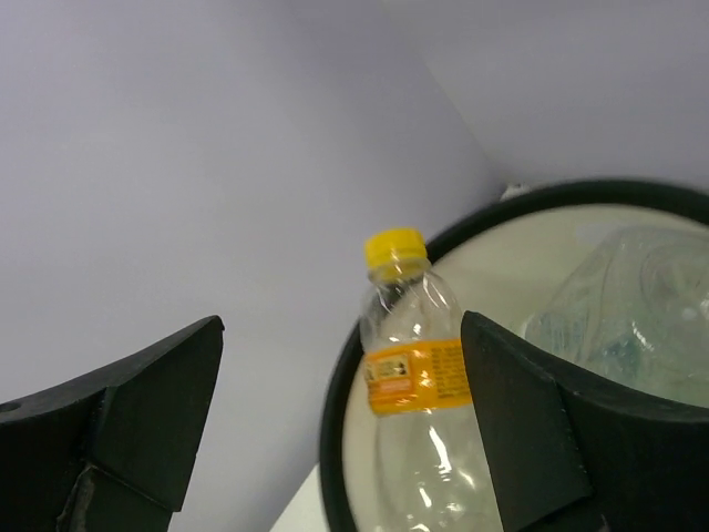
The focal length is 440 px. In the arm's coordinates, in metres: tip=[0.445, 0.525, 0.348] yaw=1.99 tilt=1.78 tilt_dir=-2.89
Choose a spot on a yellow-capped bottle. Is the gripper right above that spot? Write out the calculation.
Yellow-capped bottle: pixel (419, 349)
Where the gripper would land: (458, 432)
Error right in the picture: about 0.001 m
Error up in the picture: about 0.027 m
Picture right, in the arm's axes = (cos(yaw), sin(yaw)) = (cos(1.99), sin(1.99)) = (-0.407, 0.913)
Picture up, in the arm's axes = (-sin(yaw), cos(yaw)) = (-0.913, -0.407)
Move = error right * picture right + error up * picture up = 0.001 * (-0.407, 0.913) + 0.027 * (-0.913, -0.407) = (-0.025, -0.010) m
Goal = tip + move = (0.445, 0.525) + (-0.025, -0.010) = (0.420, 0.515) m
Distance to move = sqrt((-0.025)^2 + (-0.010)^2) = 0.027 m
Lined up (within 0.02 m)? 0.027 >= 0.02, so no
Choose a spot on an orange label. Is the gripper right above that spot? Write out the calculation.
Orange label: pixel (414, 377)
Where the gripper would land: (458, 432)
Error right in the picture: about -0.004 m
Error up in the picture: about 0.017 m
Picture right, in the arm's axes = (cos(yaw), sin(yaw)) = (cos(1.99), sin(1.99)) = (-0.407, 0.913)
Picture up, in the arm's axes = (-sin(yaw), cos(yaw)) = (-0.913, -0.407)
Move = error right * picture right + error up * picture up = -0.004 * (-0.407, 0.913) + 0.017 * (-0.913, -0.407) = (-0.014, -0.011) m
Goal = tip + move = (0.445, 0.525) + (-0.014, -0.011) = (0.431, 0.514) m
Distance to move = sqrt((-0.014)^2 + (-0.011)^2) = 0.018 m
Lined up (within 0.02 m)? 0.018 < 0.02, so yes
